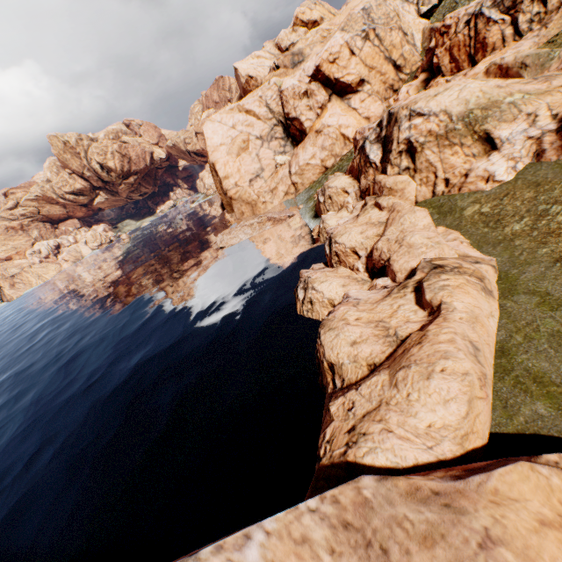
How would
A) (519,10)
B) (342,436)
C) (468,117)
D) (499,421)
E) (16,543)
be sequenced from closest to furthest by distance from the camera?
(342,436), (499,421), (16,543), (468,117), (519,10)

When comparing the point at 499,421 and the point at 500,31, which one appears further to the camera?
the point at 500,31

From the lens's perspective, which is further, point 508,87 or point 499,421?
point 508,87

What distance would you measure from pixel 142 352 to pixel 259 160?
154 feet

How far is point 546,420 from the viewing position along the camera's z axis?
9.30 meters

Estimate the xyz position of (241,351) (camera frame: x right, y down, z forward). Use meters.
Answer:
(-2.97, 5.38, 21.39)

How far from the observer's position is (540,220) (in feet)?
49.1

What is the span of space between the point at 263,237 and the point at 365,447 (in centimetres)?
3630

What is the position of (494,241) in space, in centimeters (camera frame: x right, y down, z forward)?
(1215, -222, 1596)

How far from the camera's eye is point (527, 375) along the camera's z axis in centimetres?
1054

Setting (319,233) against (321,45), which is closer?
(319,233)

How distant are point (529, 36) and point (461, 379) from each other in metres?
42.7

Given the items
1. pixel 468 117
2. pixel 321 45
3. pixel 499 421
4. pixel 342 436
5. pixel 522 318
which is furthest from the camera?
pixel 321 45

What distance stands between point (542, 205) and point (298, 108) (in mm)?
50304

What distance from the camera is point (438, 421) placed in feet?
24.1

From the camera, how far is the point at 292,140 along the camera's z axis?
6050 cm

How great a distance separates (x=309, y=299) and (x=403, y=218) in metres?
8.71

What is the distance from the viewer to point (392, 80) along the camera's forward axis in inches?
2087

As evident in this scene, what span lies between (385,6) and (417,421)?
231 feet

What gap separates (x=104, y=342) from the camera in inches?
1353

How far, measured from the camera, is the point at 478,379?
807 centimetres

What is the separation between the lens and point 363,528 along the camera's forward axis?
5.32 metres

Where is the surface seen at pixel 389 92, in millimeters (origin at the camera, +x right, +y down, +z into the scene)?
(20720, -35987, 53688)
